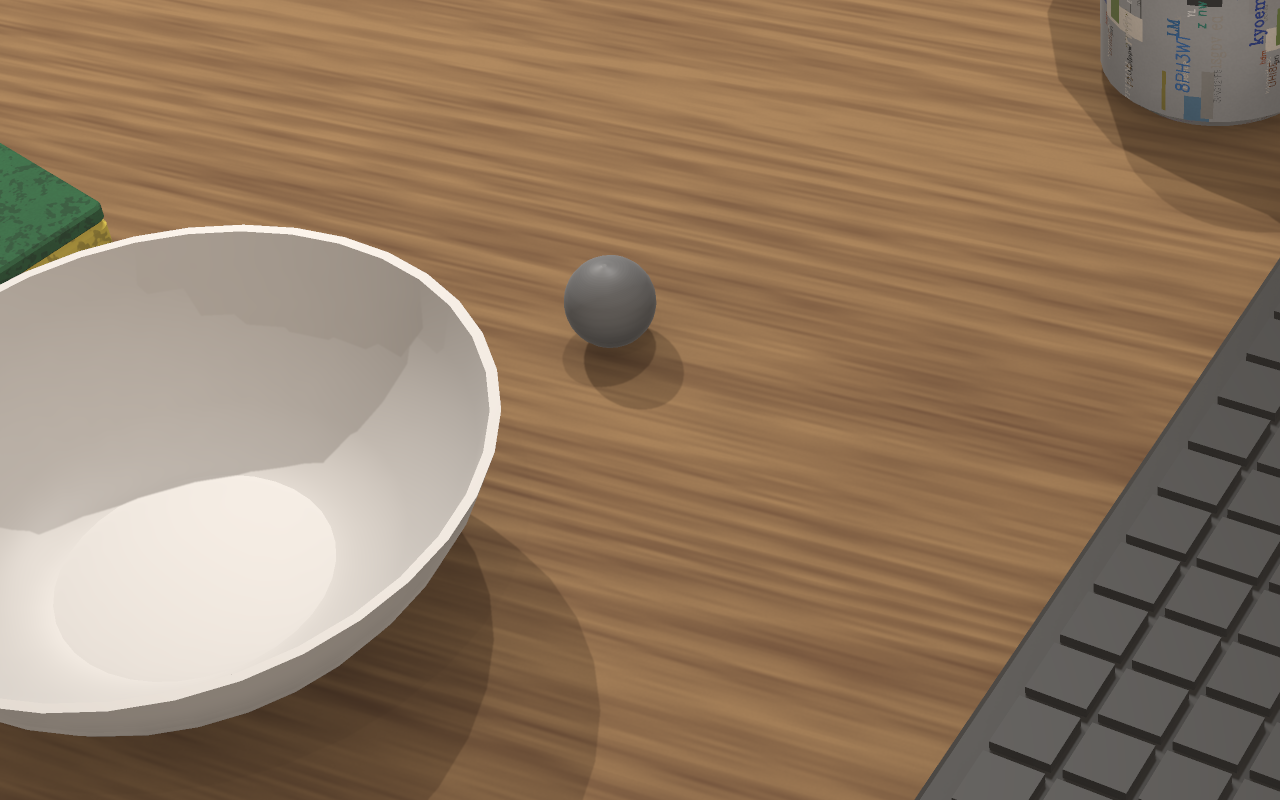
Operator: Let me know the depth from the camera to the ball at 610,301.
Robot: 0.757 m
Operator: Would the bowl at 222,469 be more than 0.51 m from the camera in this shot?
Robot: yes
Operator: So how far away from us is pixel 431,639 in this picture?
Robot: 0.698 m
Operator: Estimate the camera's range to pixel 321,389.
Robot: 0.751 m
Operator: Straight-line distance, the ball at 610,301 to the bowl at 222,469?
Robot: 0.119 m
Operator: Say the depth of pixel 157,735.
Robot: 0.684 m
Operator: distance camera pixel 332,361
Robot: 0.750 m
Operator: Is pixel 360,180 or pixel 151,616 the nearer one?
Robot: pixel 151,616
